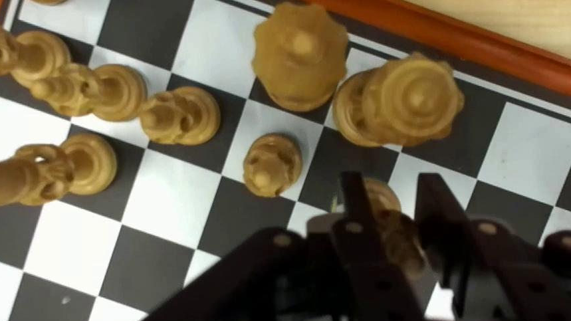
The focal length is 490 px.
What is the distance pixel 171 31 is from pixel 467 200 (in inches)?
6.55

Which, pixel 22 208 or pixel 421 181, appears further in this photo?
pixel 22 208

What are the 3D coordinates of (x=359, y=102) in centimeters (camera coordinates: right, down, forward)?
(2.9, -2.3, 19.2)

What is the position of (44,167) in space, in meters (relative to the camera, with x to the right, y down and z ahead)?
(-0.092, 0.003, 0.191)

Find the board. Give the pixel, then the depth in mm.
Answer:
(168, 190), 246 mm

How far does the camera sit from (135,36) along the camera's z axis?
0.787 ft

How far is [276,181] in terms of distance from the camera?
0.618 feet

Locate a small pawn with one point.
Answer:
(272,165)

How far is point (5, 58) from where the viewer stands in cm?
19.9

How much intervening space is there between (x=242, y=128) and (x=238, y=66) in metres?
0.030

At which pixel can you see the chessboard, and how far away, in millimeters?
[40, 288], 253 millimeters

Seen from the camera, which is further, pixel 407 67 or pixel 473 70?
pixel 473 70

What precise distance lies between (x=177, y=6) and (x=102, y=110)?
6.1cm

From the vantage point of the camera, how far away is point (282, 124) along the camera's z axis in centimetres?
23.9

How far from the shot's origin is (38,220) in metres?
0.251

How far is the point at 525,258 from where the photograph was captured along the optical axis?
0.371ft

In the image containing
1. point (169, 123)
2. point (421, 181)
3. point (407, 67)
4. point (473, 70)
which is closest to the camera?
point (407, 67)

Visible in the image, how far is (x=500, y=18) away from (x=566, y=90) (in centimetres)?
4.9

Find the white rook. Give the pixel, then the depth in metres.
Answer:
(394, 232), 0.153 metres

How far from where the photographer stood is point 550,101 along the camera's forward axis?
0.750 feet

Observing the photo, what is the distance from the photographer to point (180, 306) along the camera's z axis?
97mm
